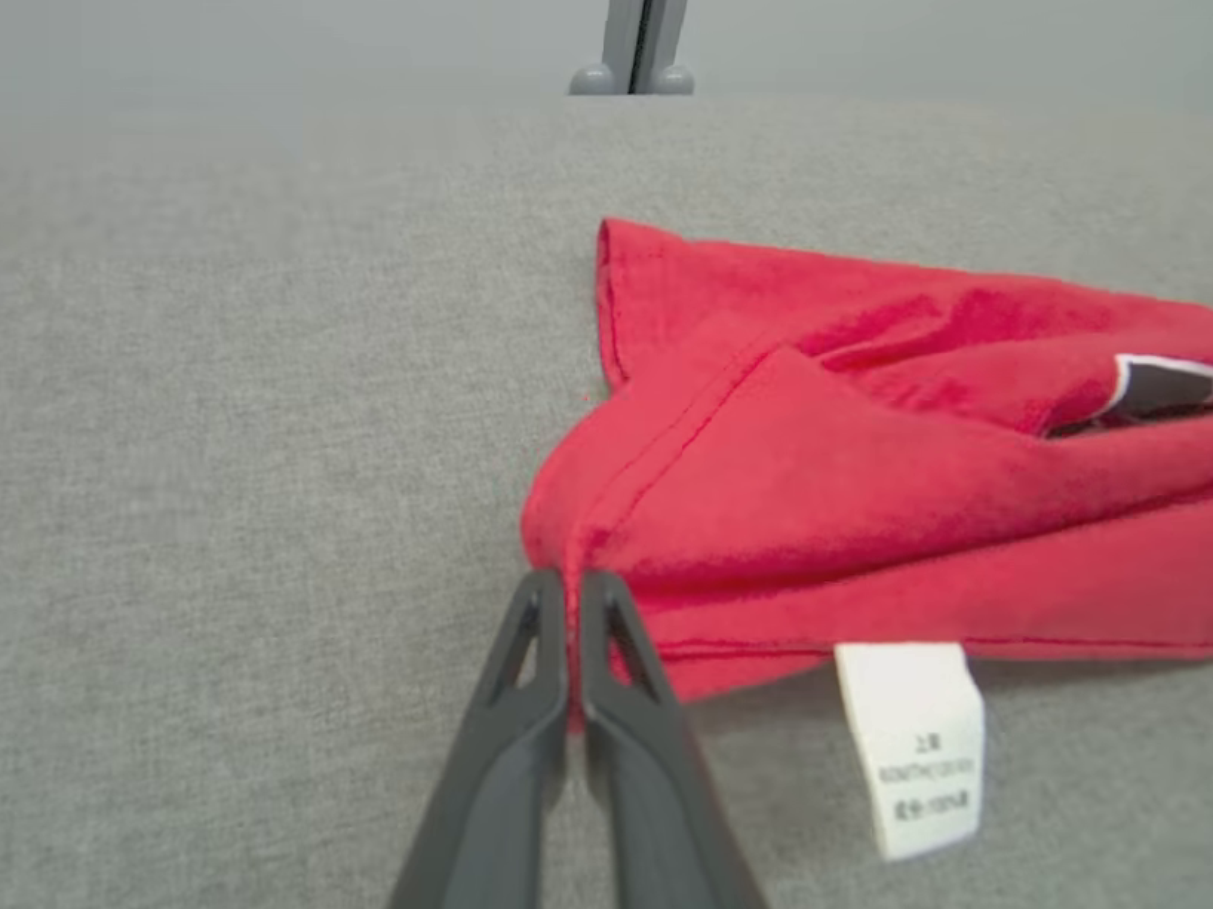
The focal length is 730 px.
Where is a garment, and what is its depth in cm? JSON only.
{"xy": [899, 494], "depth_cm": 15.7}
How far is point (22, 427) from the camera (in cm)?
18.1
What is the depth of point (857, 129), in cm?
33.1
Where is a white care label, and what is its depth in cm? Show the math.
Position in the image: (921, 746)
Edge pixels: (899, 644), (947, 845)
Apparent size = sqrt((947 - 899)^2 + (845 - 644)^2) = 207 px
True size ≈ 3.1 cm
Distance = focal length * true size / apparent size = 730 * 3.1 / 207 = 10.9 cm
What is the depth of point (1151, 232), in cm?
30.2
